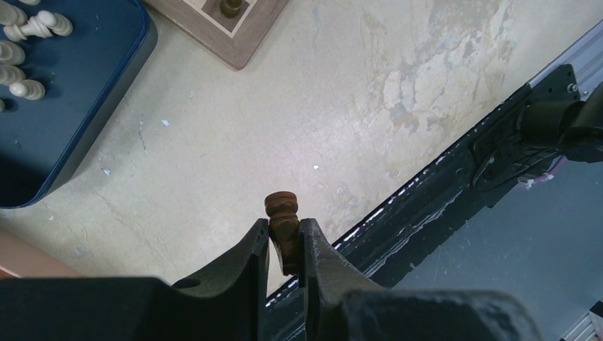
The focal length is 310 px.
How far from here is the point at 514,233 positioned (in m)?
0.487

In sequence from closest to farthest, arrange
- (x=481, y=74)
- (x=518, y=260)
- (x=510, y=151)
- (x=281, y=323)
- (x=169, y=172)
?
(x=169, y=172), (x=281, y=323), (x=481, y=74), (x=510, y=151), (x=518, y=260)

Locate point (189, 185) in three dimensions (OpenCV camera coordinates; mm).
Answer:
(-120, 12, 315)

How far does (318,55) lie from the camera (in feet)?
1.072

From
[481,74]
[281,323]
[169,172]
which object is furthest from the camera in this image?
[481,74]

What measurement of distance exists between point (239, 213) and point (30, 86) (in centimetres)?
20.9

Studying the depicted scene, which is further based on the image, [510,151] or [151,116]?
[510,151]

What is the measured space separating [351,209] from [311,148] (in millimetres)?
97

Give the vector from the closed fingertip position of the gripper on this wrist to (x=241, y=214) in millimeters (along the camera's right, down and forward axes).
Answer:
(-64, 21, 193)

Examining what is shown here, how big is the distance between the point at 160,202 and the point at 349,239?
0.226 metres

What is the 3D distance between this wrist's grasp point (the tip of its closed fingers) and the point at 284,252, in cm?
1.9

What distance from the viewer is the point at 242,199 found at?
33.7cm

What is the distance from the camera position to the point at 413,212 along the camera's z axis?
1.356 ft

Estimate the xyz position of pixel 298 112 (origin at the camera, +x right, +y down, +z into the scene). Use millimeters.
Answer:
(-9, -66, 334)

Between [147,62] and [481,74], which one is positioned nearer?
[147,62]

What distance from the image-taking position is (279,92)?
32.3 cm

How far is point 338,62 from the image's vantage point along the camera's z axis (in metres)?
0.336

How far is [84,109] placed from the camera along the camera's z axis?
10.56 inches

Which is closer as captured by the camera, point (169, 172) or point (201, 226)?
point (169, 172)

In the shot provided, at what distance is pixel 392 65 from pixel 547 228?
409 mm

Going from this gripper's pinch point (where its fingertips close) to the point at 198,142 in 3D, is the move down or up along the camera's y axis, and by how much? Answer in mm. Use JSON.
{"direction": "up", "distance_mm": 56}

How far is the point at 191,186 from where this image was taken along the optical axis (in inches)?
12.45

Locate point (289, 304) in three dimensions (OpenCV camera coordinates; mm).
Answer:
(-21, 163, 378)

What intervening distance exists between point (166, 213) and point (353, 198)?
8.43 inches

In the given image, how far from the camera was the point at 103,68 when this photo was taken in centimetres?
26.6

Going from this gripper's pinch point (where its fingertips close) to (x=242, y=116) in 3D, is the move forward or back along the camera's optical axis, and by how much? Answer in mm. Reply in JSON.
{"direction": "forward", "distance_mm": 168}

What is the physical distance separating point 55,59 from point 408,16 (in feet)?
1.157
